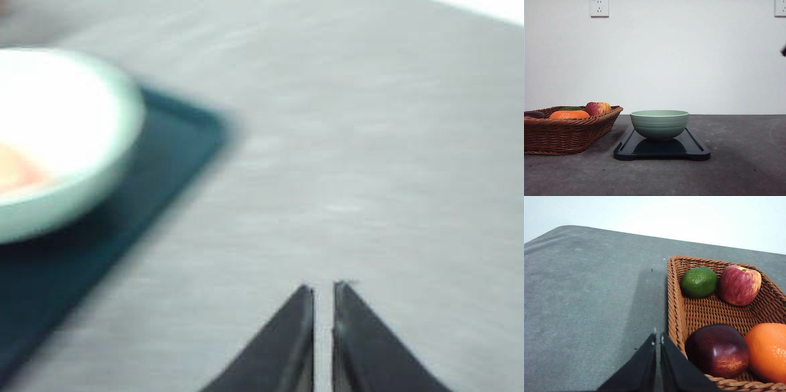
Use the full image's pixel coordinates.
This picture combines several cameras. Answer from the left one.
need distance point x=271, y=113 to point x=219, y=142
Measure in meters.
0.057 m

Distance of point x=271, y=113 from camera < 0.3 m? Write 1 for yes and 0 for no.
0

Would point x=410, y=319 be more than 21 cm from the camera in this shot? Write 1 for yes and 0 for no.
1

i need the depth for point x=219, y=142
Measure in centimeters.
41.7 cm

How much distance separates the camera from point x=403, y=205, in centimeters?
39.4 cm

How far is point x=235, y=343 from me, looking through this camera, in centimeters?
31.3 cm

